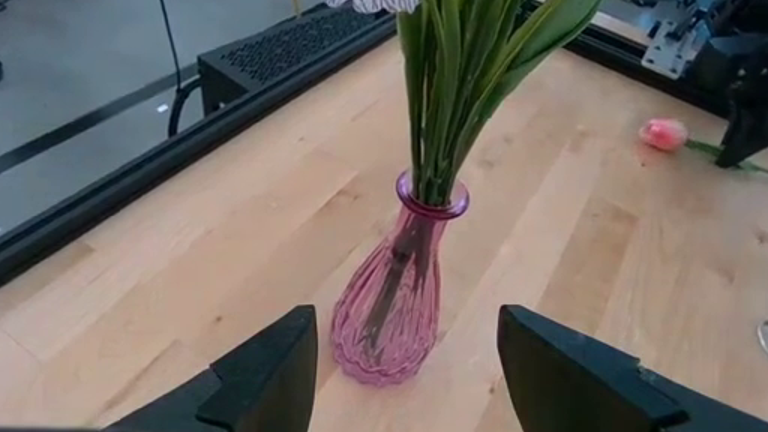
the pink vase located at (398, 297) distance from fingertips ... 7 inches
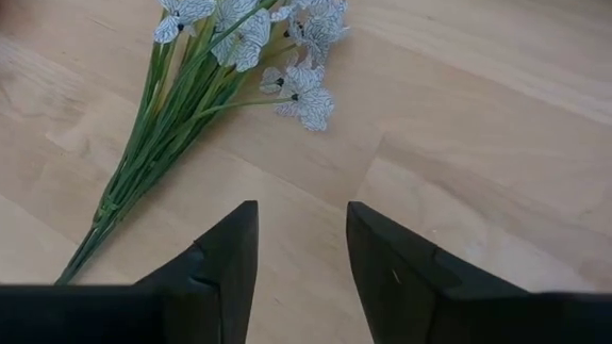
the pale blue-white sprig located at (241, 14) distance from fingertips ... 4 inches
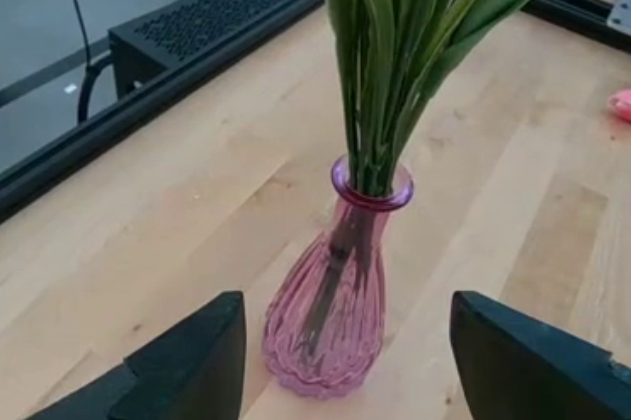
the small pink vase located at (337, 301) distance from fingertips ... 7 inches
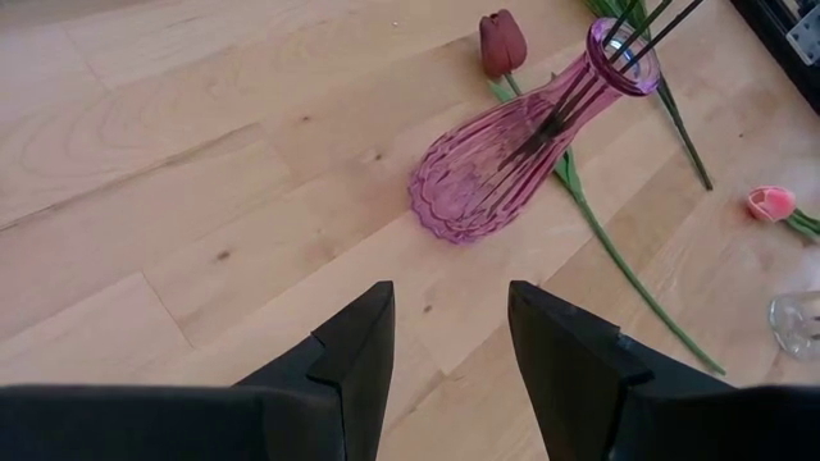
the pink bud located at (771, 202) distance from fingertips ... 18 inches
